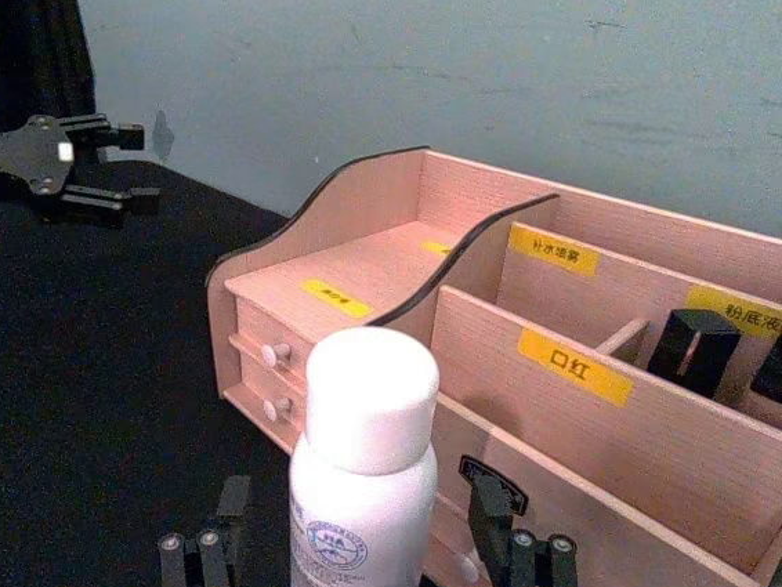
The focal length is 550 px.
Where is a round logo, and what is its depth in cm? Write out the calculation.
Location: (339, 547)
Edges: (313, 522), (356, 565)
Span in pixels = √((356 − 313)² + (565 − 522)²) = 61 px
Real span ≈ 1.8 cm
Distance from the camera = focal length × real span / span in pixels = 550 × 1.8 / 61 = 16.2 cm
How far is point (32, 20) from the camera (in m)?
0.817
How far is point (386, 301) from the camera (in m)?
0.302
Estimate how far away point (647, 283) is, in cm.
25.4
